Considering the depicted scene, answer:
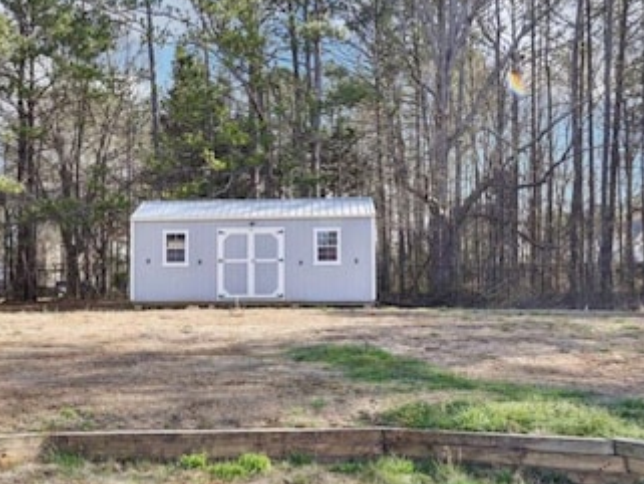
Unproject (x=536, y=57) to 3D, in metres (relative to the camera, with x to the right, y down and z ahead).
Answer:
(6.27, -5.43, 24.98)

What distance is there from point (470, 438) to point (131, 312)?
12116 millimetres

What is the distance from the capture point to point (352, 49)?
81.4 feet

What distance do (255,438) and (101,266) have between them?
65.0 ft

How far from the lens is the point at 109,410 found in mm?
5335

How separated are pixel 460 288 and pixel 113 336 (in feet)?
36.7

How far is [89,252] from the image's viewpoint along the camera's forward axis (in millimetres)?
23451

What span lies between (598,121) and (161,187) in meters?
12.9

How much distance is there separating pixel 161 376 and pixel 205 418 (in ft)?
6.11

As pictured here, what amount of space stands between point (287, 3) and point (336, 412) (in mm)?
19664

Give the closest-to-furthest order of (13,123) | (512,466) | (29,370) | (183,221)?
(512,466), (29,370), (183,221), (13,123)

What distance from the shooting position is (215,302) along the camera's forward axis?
17240mm

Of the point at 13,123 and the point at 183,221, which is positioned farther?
the point at 13,123

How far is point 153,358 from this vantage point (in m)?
8.07

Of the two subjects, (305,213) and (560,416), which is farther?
(305,213)

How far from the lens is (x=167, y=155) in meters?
22.4

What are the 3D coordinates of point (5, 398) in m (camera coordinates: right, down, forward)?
(-2.43, 1.20, 5.71)

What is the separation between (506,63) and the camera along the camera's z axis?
2256 centimetres

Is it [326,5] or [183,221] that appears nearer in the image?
[183,221]

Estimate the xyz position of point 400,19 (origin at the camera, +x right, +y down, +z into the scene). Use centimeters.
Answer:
(219, -646, 2407)

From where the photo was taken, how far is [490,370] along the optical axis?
7.46 meters

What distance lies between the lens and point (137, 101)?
25.2 meters

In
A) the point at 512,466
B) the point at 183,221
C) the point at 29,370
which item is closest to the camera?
the point at 512,466
